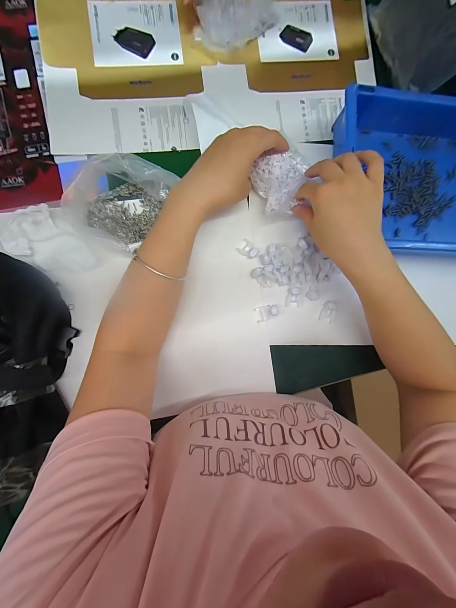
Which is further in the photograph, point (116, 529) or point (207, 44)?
point (207, 44)

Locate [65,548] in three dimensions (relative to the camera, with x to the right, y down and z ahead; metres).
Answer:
(-0.095, 0.143, 0.138)

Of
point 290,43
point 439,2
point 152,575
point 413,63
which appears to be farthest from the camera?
point 290,43

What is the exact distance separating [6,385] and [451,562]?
16.58 inches

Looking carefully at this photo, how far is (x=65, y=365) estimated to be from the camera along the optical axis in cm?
31.7

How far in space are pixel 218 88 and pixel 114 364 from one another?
1.358 feet

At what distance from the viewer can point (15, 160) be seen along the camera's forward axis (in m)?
0.327

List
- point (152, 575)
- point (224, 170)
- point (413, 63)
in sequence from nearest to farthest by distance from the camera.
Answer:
point (152, 575), point (224, 170), point (413, 63)

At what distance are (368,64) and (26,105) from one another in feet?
1.721

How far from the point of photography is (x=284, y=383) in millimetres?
347

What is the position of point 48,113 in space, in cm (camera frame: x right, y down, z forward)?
(-25.3, -26.8, 33.2)

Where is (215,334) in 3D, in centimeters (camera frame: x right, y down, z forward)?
(-1.7, 4.4, 33.7)

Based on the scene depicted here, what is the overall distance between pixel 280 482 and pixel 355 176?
31.5 centimetres

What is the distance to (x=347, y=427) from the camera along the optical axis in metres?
0.273

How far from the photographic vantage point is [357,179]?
0.806ft

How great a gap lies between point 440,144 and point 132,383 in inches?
21.60

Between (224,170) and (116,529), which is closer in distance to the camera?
(116,529)

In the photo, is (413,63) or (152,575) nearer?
(152,575)

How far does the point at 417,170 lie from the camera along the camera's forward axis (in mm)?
350

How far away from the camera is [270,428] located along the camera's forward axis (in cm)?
26.3

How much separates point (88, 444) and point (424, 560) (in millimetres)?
259

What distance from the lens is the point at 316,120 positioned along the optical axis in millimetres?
371

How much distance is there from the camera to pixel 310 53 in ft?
1.224
